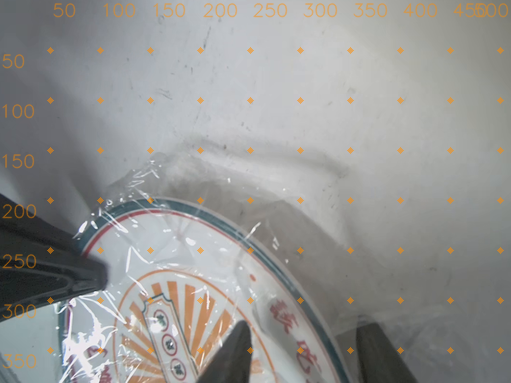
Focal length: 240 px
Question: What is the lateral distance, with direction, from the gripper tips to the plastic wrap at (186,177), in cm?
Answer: 4.6 centimeters left.

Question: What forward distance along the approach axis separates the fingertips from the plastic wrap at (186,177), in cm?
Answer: 5.0 centimeters.

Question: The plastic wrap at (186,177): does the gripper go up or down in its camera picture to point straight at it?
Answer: Up.

